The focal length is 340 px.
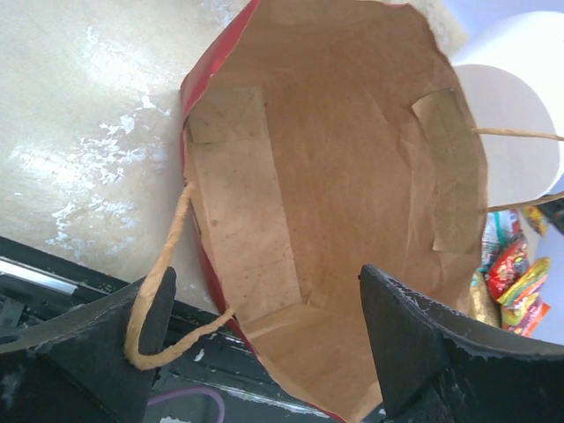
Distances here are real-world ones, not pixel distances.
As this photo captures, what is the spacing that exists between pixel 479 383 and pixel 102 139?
0.41 meters

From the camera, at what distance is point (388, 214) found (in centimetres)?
37.4

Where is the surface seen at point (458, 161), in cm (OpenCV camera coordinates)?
(15.5, -4.7, 30.6)

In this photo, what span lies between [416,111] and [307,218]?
0.21m

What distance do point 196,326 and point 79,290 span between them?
13.8 cm

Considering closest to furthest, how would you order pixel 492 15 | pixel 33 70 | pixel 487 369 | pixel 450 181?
1. pixel 487 369
2. pixel 450 181
3. pixel 33 70
4. pixel 492 15

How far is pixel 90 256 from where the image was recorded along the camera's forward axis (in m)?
0.37

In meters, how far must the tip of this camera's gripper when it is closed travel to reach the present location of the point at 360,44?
0.23

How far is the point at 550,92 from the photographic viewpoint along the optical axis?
1.263 ft

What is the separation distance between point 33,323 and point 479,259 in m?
0.42

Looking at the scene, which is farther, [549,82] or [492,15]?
[492,15]

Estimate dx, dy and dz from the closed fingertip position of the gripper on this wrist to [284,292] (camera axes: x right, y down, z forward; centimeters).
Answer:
(0.5, 8.6, 34.3)

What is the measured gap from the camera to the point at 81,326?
8.2 centimetres

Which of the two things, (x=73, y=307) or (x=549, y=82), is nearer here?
(x=73, y=307)

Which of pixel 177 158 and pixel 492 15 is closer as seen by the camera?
pixel 177 158

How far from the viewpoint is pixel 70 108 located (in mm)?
363

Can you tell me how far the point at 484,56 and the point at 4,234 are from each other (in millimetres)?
569

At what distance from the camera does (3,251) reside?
0.34 meters

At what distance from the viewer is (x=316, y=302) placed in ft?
1.57

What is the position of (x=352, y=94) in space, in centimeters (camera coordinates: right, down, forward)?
(6.8, -12.4, 35.4)

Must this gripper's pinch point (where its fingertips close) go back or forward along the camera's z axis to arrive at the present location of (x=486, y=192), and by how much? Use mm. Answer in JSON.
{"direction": "forward", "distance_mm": 141}

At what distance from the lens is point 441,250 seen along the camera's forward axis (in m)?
0.32

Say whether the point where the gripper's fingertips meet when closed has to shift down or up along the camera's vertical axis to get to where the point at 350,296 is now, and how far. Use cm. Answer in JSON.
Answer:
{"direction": "down", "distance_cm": 7.6}

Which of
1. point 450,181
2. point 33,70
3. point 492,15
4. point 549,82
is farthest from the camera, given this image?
point 492,15

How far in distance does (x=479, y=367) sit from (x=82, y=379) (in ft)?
0.27

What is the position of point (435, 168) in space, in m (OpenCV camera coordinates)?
(0.143, -0.044, 0.326)

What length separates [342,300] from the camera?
433 millimetres
